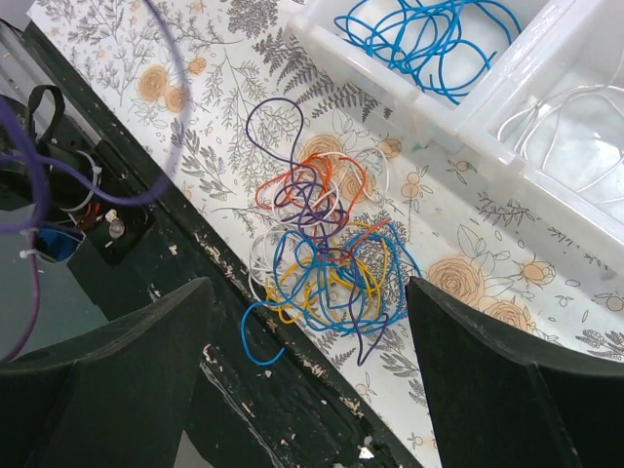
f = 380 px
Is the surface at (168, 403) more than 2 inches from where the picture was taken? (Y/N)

Y.

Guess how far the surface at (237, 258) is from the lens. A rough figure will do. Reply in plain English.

Somewhere near 14 inches.

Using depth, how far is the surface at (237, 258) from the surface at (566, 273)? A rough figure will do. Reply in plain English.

That's roughly 10 inches.

